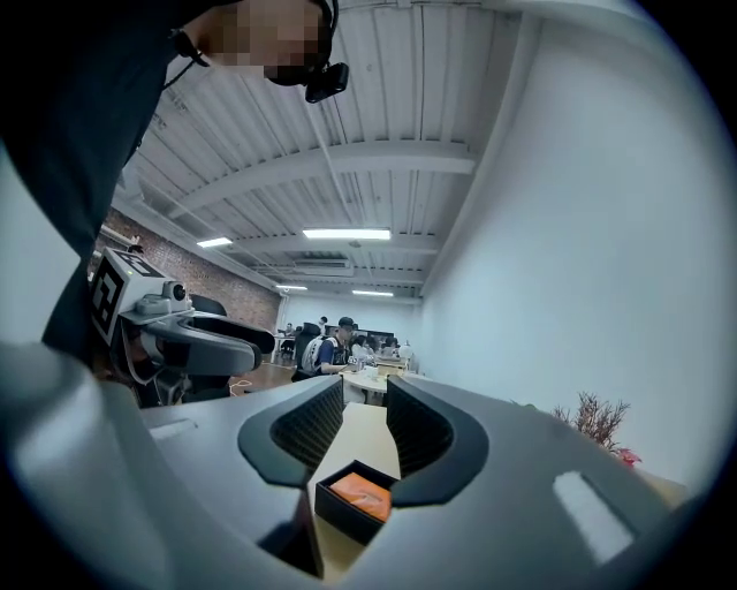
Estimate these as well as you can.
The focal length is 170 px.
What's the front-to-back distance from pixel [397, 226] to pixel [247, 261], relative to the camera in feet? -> approx. 5 ft
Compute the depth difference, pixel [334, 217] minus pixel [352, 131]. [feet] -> approx. 5 ft
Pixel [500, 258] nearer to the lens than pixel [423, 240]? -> yes
